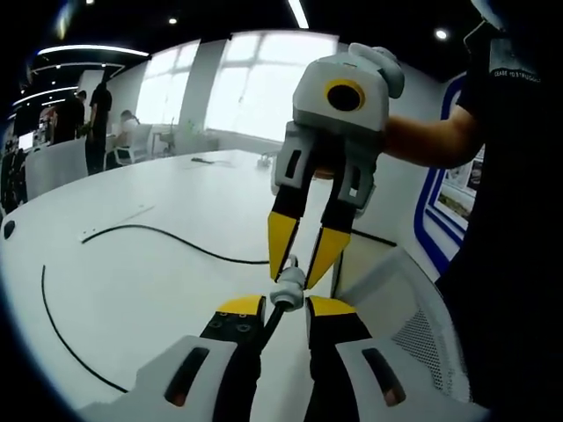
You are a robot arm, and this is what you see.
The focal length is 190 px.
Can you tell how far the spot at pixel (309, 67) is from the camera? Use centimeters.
Its depth is about 9.7 cm.

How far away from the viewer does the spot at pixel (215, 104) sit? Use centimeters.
253.2 cm, roughly.

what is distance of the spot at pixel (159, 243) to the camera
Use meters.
Approximately 0.366 m.

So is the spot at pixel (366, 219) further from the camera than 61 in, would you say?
yes

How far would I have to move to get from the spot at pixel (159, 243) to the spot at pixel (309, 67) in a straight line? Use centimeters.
Straight line: 44.7 cm.

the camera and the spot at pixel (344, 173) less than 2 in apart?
no

